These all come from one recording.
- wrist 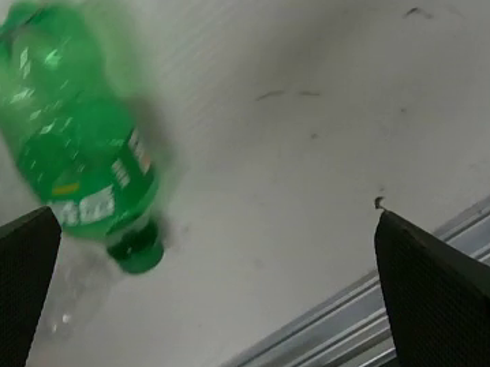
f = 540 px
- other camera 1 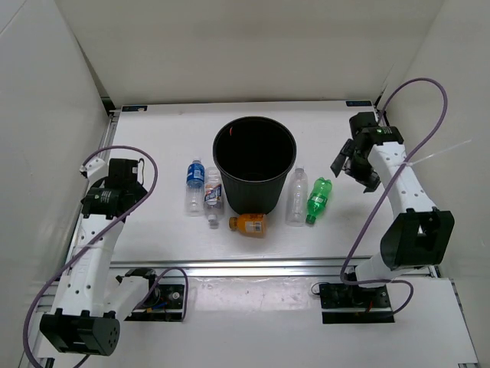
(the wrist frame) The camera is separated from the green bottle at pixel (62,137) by 23.4 cm.
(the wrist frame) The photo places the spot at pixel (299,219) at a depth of 33.4 cm.
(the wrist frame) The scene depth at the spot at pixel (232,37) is 27.0 cm.
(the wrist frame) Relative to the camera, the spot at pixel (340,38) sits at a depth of 27.3 cm.
